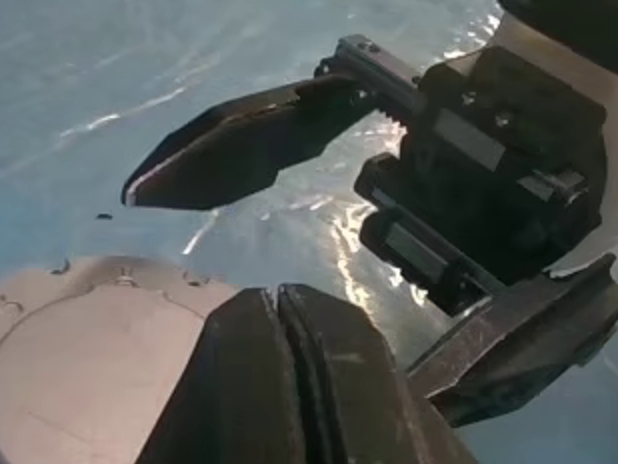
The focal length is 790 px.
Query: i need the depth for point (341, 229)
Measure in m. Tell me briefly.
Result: About 0.35 m from the camera.
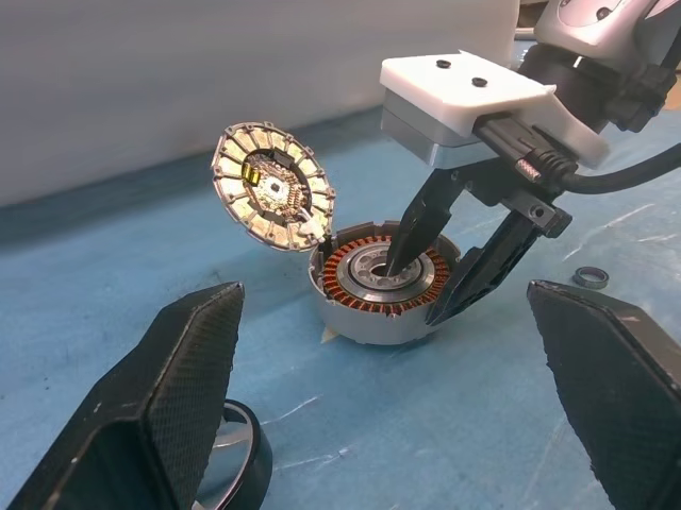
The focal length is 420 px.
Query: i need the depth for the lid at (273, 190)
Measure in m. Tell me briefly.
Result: About 0.27 m from the camera.
